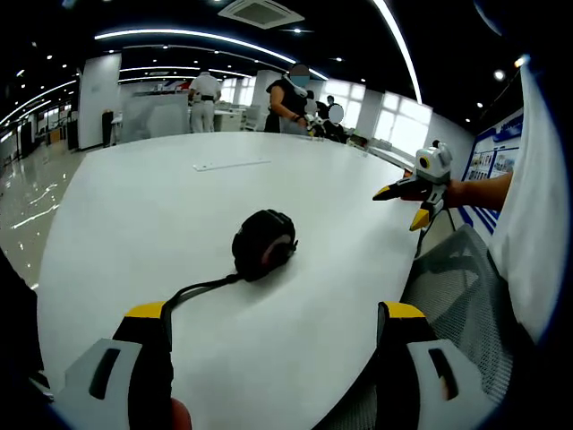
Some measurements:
(1) How far off is the surface at (213, 326) from whoever took this picture? Report lengths in inches.
Solution: 7.0 in
(2) What distance separates the surface at (423, 278) from the camera? Report lengths in inches.
Solution: 12.1 in
(3) If you stretched a string from the surface at (163, 255) straight to the surface at (213, 326), how long would it be? Report lengths in inches.
Solution: 5.4 in
(4) What distance separates the surface at (305, 94) from the camera? Report lengths in inches.
Solution: 58.5 in
(5) Along the viewing direction, how far away is the surface at (228, 319)? Report lengths in inches.
Solution: 7.5 in
(6) I need to know which of the surface at (306, 318) and the surface at (377, 230) is farther from the camera.
Solution: The surface at (377, 230)
